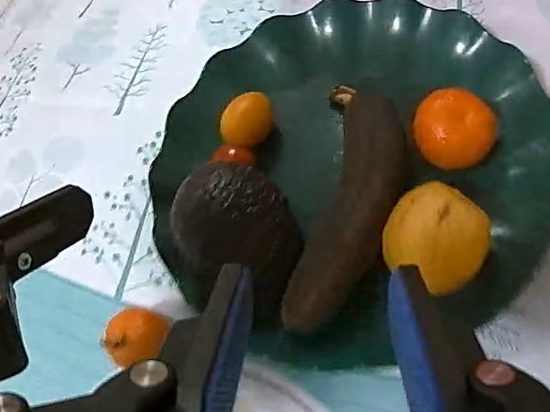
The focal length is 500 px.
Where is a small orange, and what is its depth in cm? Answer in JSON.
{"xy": [136, 336], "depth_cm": 23.7}
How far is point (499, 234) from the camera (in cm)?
24.3
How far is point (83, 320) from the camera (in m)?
0.282
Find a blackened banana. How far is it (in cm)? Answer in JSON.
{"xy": [358, 192], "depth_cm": 24.3}
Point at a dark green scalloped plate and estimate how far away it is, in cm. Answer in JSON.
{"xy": [383, 46], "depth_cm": 32.8}
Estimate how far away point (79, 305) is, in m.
0.288
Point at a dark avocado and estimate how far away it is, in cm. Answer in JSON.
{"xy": [236, 225], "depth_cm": 23.6}
